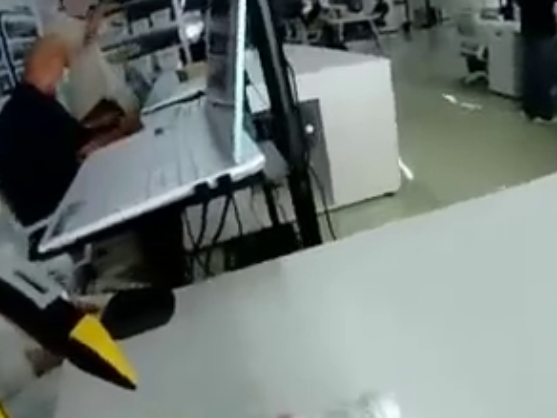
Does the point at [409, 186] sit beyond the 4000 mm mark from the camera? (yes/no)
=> No.
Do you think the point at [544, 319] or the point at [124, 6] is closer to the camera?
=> The nearer one is the point at [544, 319].
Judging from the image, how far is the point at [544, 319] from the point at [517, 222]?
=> I get 186 mm.
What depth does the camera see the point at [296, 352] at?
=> I'd estimate 369 mm.
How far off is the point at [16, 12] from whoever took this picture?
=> Approximately 2553 mm.
